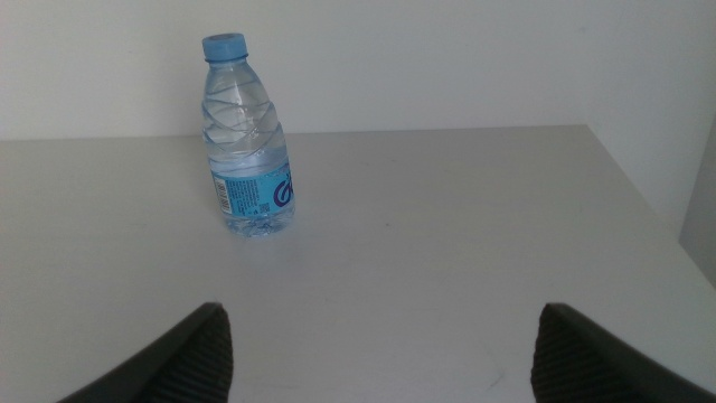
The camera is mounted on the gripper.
Q: Where is the bottle located with respect to the camera? Answer as x, y, z in meters, with axes x right, y up, z backward.
A: (-0.081, 0.048, -0.385)
